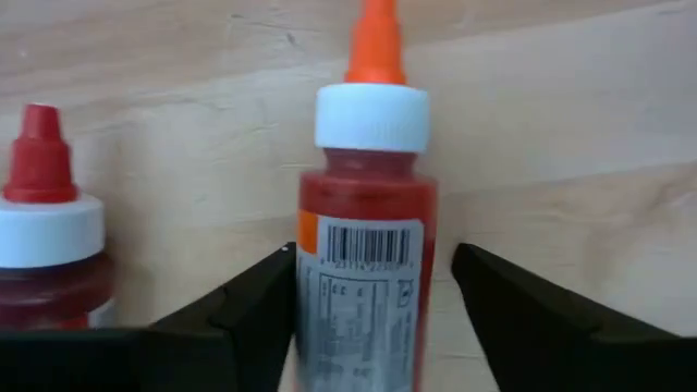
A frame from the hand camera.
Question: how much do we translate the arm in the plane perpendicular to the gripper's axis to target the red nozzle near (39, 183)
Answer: left by 9.1 centimetres, then up by 2.7 centimetres

